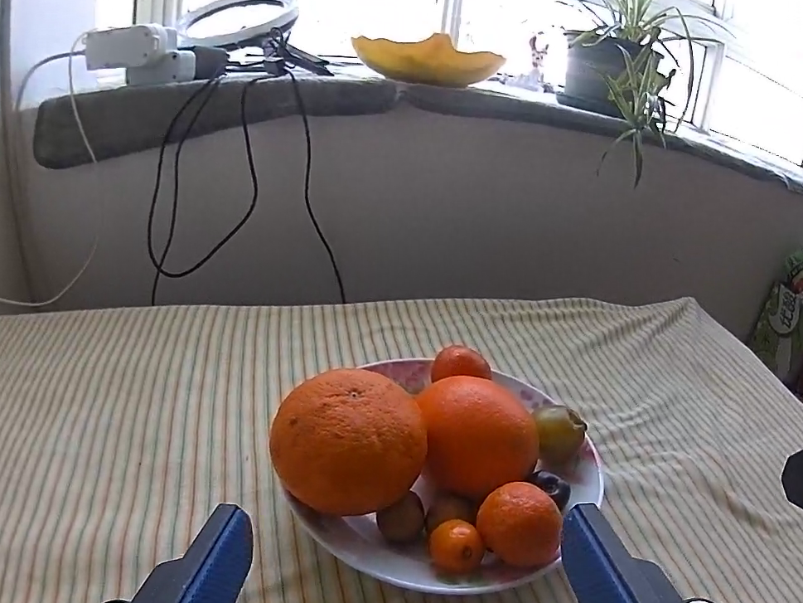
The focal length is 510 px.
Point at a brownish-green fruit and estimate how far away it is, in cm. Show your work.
Location: (562, 433)
Edges: (557, 404), (567, 466)
Span in pixels = sqrt((567 - 557)^2 + (466 - 404)^2) = 63 px
Real span: about 3.5 cm
Distance = focal length * real span / span in pixels = 510 * 3.5 / 63 = 28.3 cm
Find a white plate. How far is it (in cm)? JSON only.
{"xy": [355, 542], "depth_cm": 23.0}
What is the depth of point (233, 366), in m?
0.368
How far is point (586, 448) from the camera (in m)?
0.284
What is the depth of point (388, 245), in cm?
59.2
